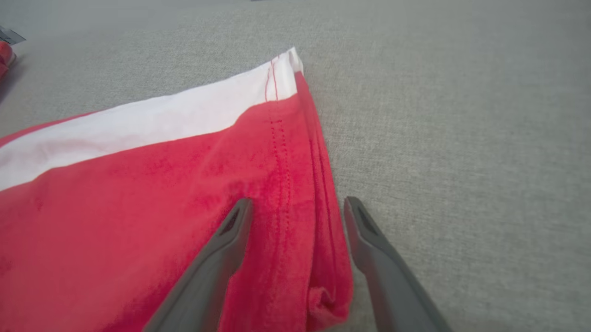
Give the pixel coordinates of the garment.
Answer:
[139, 208]

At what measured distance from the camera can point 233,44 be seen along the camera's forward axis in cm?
18.9

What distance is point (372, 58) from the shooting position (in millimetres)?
163

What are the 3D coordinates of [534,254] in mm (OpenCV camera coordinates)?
(114, 43, 103)

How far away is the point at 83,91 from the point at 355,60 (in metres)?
0.242

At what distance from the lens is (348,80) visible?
16.0 cm

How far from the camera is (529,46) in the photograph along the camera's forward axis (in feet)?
0.481

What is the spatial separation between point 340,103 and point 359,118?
0.017m

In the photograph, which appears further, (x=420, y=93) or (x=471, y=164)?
(x=420, y=93)

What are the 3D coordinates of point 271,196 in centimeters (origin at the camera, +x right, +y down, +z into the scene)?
(-1.1, 1.6, 11.1)

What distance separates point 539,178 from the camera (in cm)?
11.7

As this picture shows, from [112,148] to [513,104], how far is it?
261mm

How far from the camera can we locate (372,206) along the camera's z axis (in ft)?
0.402

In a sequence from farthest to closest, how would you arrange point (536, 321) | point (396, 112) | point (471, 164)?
1. point (396, 112)
2. point (471, 164)
3. point (536, 321)

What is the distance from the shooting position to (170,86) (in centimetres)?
18.2

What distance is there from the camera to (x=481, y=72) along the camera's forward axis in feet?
0.482

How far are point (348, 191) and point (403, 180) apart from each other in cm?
3.1

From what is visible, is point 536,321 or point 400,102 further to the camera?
point 400,102
